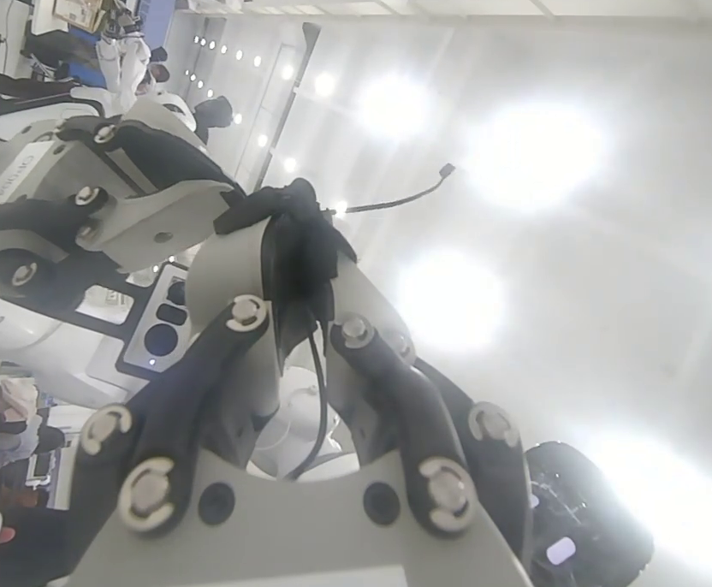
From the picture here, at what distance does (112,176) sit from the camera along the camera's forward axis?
13.3 centimetres

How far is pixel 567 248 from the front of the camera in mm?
4116

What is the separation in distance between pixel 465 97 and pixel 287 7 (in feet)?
11.437

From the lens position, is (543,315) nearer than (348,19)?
Yes

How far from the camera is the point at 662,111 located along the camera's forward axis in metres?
3.611

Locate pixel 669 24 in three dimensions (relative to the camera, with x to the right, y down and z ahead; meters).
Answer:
(2.839, -2.496, 3.518)

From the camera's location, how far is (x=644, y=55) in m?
3.654

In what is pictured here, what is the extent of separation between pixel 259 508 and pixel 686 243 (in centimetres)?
447.2

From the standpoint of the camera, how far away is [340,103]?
5.574 metres

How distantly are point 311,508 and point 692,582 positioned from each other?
176.68 inches

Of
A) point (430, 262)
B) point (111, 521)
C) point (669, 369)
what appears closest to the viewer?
point (111, 521)

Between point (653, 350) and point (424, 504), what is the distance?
4.459 m

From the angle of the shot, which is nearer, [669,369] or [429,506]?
[429,506]

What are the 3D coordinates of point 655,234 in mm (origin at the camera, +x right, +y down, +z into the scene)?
(2596, -577, 3691)

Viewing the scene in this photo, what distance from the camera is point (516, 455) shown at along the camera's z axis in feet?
0.265

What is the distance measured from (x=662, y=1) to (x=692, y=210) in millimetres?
1874

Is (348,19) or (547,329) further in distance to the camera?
(348,19)

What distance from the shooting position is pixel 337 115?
18.443 feet

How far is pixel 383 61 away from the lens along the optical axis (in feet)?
16.980

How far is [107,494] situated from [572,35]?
17.475ft

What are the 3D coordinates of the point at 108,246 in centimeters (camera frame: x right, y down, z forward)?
(-8.2, -1.6, 11.6)

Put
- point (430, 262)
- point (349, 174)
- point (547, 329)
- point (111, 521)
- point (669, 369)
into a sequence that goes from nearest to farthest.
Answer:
point (111, 521)
point (669, 369)
point (547, 329)
point (430, 262)
point (349, 174)

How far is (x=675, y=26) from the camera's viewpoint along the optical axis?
3500 mm
